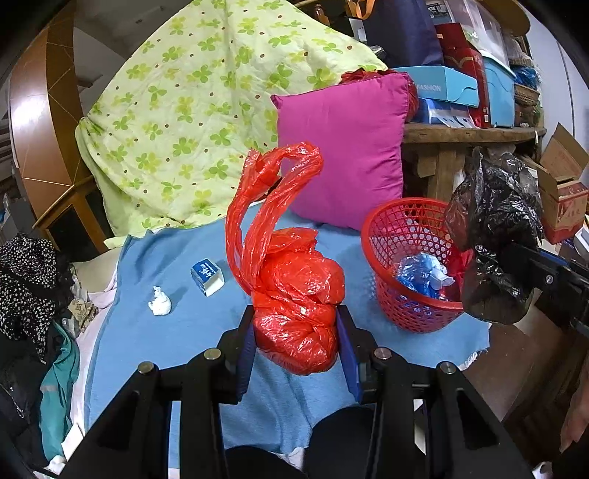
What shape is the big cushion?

It is roughly square, with pointed corners.

What's the camera's distance to the knotted bag at <298, 295>?

10.5 centimeters

What's the depth to the red basket at <383, 236>?

38.3 centimeters

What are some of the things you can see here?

Plastic bags, a basket, a pillow, boxes, cloths and clothes

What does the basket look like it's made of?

It seems to be made of plastic.

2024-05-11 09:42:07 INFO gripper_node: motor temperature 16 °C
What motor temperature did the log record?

16 °C

